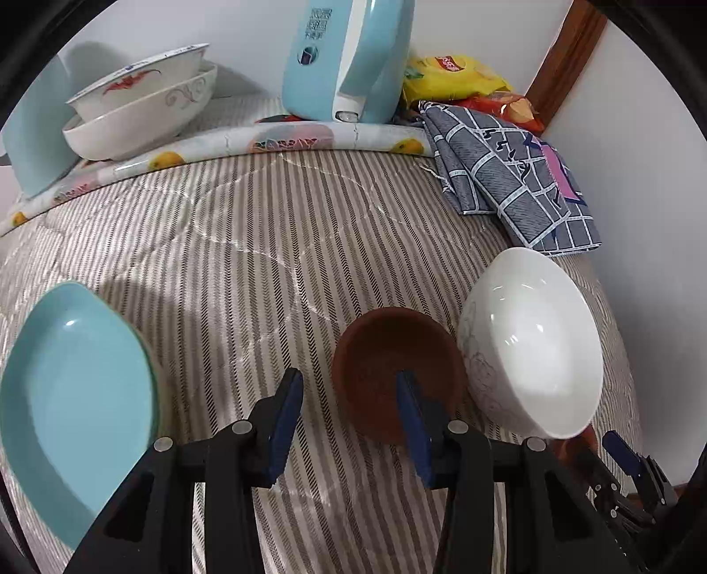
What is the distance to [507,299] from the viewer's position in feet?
0.520

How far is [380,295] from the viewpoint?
182 millimetres

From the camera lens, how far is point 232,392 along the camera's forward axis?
0.136 meters

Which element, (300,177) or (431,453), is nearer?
(431,453)

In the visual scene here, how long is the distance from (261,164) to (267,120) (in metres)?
0.100

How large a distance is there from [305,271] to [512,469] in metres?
0.158

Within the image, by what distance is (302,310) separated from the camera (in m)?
0.166

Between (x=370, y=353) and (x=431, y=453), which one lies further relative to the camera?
(x=370, y=353)

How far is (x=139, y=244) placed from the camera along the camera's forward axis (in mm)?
159

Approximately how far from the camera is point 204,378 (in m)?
0.135

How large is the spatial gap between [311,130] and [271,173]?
58 mm

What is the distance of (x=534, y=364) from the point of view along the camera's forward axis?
164mm

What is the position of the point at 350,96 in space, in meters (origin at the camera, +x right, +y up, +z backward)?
(0.002, 0.213, -0.214)

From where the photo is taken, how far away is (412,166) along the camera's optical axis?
0.261m

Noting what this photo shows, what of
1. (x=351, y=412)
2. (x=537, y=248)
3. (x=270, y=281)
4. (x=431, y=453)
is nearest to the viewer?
(x=431, y=453)

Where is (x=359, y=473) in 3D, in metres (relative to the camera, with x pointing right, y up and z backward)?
(0.006, -0.092, -0.130)

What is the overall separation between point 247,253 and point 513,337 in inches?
7.68
